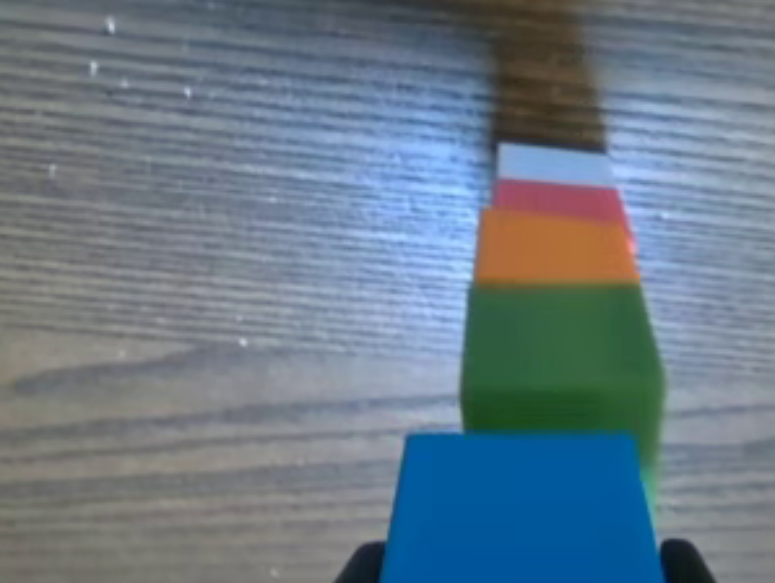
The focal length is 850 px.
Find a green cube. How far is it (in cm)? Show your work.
Location: (563, 376)
Edges: (461, 380), (660, 397)
Apparent span = √((660 - 461)² + (397 - 380)²) = 200 px
Real span ≈ 2.6 cm
Depth = focal length × real span / apparent span = 850 × 2.6 / 200 = 11.1 cm
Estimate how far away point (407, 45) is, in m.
0.183
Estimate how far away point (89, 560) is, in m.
0.257
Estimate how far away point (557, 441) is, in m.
0.097
